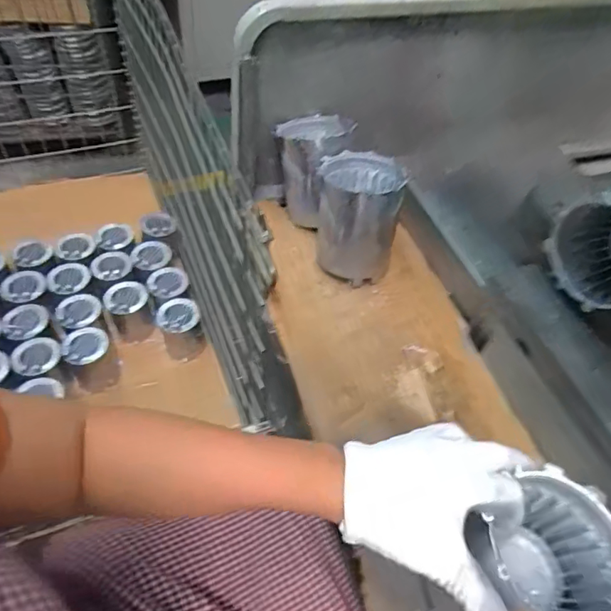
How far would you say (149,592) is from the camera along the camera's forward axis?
1.507 feet

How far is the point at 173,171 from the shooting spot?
1.594 m

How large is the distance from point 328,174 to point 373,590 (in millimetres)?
408

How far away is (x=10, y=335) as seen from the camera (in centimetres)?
96.8

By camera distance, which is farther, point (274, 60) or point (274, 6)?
point (274, 60)

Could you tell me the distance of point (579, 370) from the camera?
0.427 meters

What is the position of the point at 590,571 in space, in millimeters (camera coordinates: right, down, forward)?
(187, 175, 330)

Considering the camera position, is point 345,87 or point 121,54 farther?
point 121,54

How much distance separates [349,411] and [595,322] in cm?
23.1

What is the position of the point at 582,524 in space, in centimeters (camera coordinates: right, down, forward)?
(18.9, 15.0, 34.4)

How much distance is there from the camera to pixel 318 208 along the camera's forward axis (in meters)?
0.592

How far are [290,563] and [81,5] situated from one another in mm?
1466

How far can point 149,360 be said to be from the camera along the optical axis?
109.5 centimetres

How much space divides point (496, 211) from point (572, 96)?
292 mm

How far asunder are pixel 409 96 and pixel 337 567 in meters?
0.597

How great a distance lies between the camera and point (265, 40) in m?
0.530

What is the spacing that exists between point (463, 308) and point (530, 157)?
28.0cm

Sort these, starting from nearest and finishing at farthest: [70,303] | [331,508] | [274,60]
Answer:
[331,508], [274,60], [70,303]

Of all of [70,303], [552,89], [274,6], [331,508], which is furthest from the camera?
[70,303]

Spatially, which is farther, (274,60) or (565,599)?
(274,60)

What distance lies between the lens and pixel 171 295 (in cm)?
106.4

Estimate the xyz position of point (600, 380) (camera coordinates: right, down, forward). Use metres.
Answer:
(0.247, 0.063, 0.423)

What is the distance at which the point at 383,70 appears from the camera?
624 millimetres
